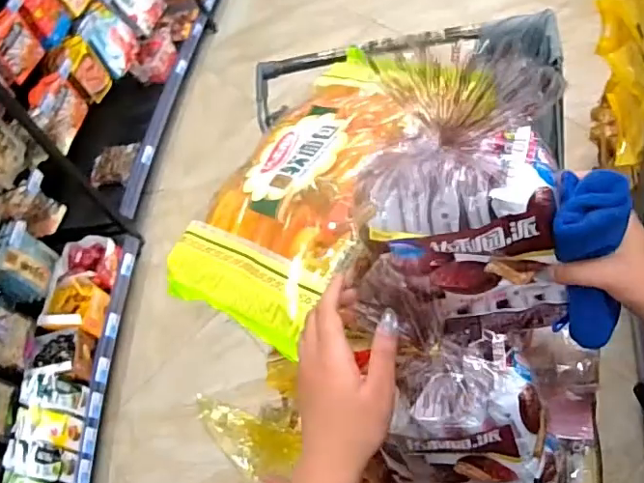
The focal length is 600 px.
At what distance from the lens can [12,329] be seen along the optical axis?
165.7 cm

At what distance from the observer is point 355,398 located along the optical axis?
1.300ft

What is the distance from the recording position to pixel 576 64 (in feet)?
6.752

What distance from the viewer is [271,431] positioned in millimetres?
560

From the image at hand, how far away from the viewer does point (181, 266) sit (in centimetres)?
62.2

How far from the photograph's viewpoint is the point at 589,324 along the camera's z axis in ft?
1.455

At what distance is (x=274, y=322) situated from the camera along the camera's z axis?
1.721 ft

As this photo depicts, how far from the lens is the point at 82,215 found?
192.0 cm

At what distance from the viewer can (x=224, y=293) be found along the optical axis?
578 mm
